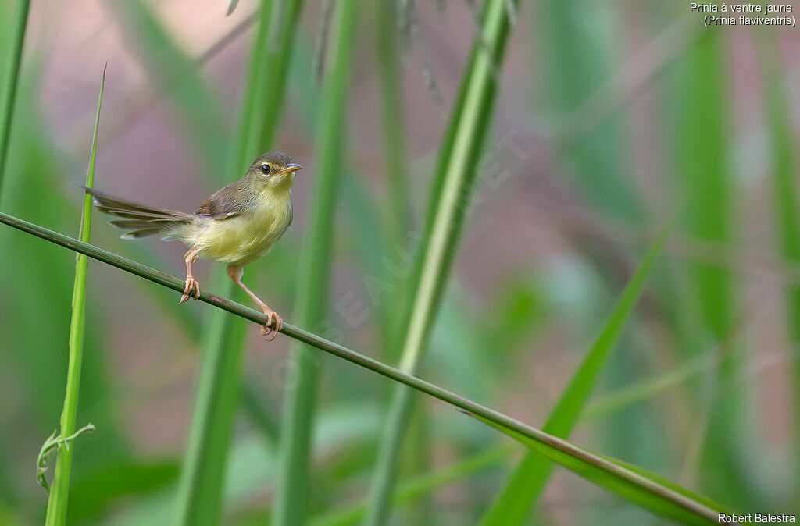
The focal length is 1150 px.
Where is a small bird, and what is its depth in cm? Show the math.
Position in the image: (220, 224)
Edges: (111, 224), (291, 218)
Span in pixels = sqrt((291 - 111)^2 + (224 - 218)^2) = 180 px
Actual span: about 8.0 cm
Distance from the camera = focal length * actual span / span in pixels = 1150 * 8.0 / 180 = 51.1 cm
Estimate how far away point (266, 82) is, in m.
0.705
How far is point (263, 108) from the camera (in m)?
0.691
